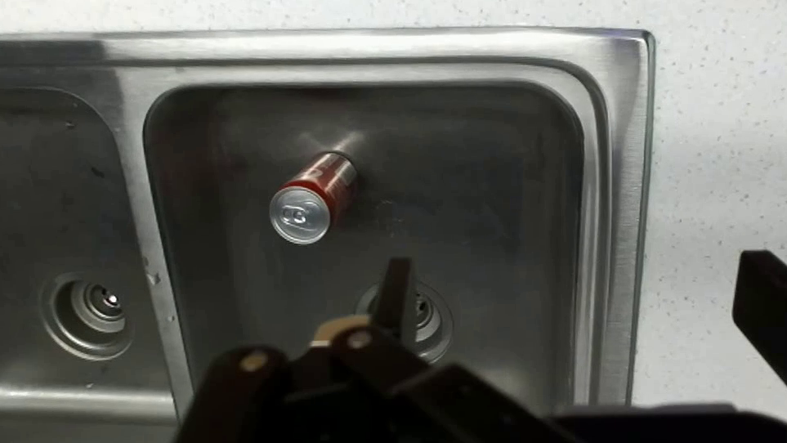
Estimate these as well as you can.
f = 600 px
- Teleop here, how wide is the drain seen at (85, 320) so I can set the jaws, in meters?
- 0.109 metres
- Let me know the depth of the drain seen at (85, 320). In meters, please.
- 0.737 metres
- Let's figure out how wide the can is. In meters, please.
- 0.053 metres
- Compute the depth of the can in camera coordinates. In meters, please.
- 0.518 metres
